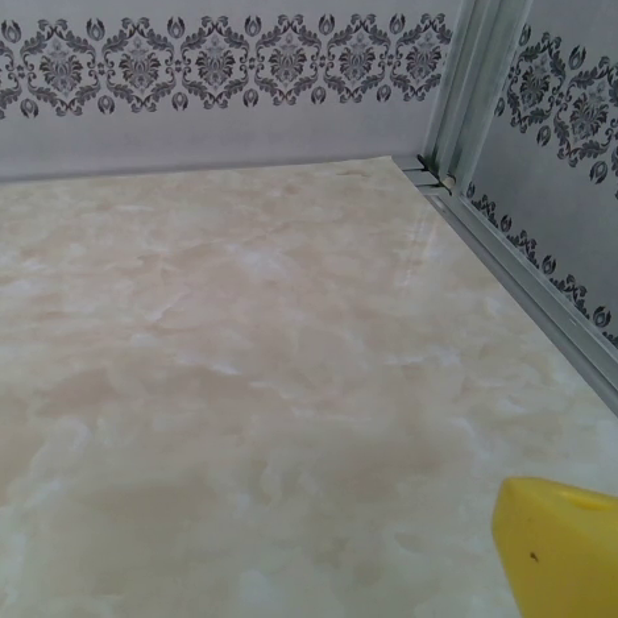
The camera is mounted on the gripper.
How far am I from the metal rail near (556, 309), measured at the fingertips (centimetres)?
35.1 centimetres
